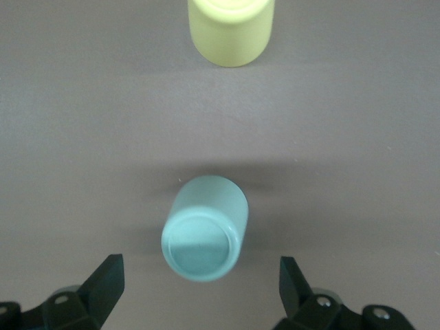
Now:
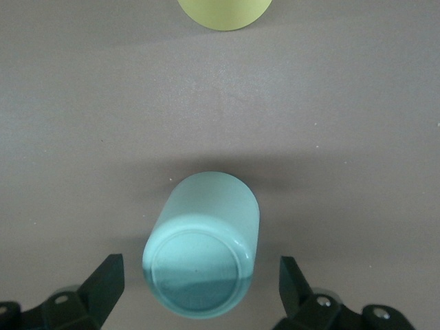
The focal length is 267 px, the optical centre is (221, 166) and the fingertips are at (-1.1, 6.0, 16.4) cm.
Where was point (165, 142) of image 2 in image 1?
[176, 151]
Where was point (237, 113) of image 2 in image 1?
[234, 131]
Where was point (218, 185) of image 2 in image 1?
[218, 185]
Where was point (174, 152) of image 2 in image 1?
[183, 159]
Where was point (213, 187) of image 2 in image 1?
[214, 187]
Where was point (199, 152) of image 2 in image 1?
[203, 159]
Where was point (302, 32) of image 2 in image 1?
[289, 72]
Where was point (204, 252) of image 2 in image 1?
[205, 233]
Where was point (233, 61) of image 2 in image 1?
[233, 90]
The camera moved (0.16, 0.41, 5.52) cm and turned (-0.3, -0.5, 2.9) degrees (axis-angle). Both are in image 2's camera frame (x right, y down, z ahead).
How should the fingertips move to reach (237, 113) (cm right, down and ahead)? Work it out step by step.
In image 1: (234, 131)
Lens distortion: small
With the camera's turn undone = (234, 131) rotated by (0.3, 0.5, -2.9) degrees = (235, 129)
Parallax in y = 129 - 113 = 16 px
Pixels from centre = 129 - 166 = -37 px
Depth = (focal length * move down - pixels from centre * move ahead) / parallax = (267 * 0.41 - (-37) * 5.52) / 16 = (109.47 - (-204.24)) / 16 = 313.71 / 16 = 19.6 cm
Right of the camera = (x - centre x) * depth / focal length = (237 - 221) * 19.6 / 267 = 1.2 cm
Down from the camera = (y - centre y) * depth / focal length = (113 - 166) * 19.6 / 267 = -3.9 cm
Offset = (right, down, depth) - fingertips = (1.2, -3.9, 19.6) - (-1.1, 6.0, 16.4) = (2.3, -9.9, 3.2) cm
If I closed now, would that point be between the fingertips? no
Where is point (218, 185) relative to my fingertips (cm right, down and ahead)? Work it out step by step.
In image 1: (218, 185)
Lens distortion: small
With the camera's turn undone = (218, 185) rotated by (0.3, 0.5, -2.9) degrees = (221, 184)
Parallax in x = 221 - 218 = 3 px, too small to triangulate
Depth by eye ≈ 17.9 cm
Right of the camera = (x - centre x) * depth / focal length = (218 - 221) * 17.9 / 267 = -0.2 cm
Down from the camera = (y - centre y) * depth / focal length = (185 - 166) * 17.9 / 267 = 1.3 cm
Offset = (right, down, depth) - fingertips = (-0.2, 1.3, 17.9) - (-1.1, 6.0, 16.4) = (0.9, -4.7, 1.5) cm
If I closed now, would that point be between the fingertips? no
